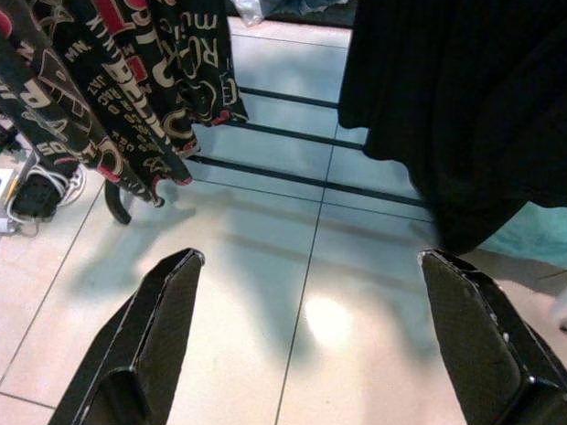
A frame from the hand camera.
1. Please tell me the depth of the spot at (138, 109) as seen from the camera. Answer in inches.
approximately 21.4 in
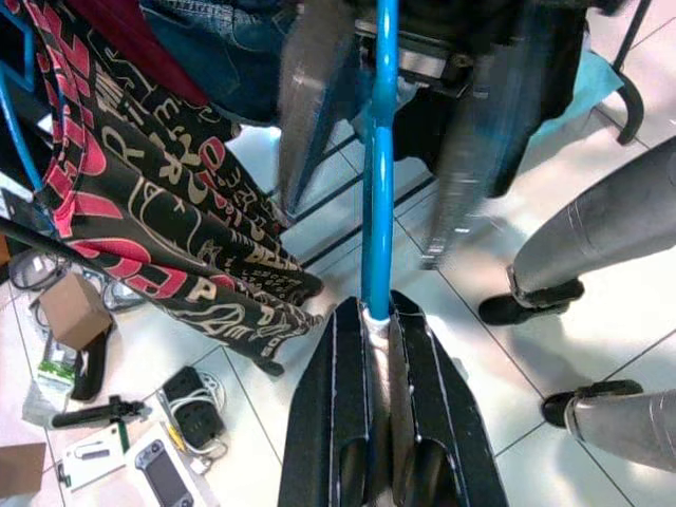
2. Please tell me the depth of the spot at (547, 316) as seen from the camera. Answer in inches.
approximately 34.7 in
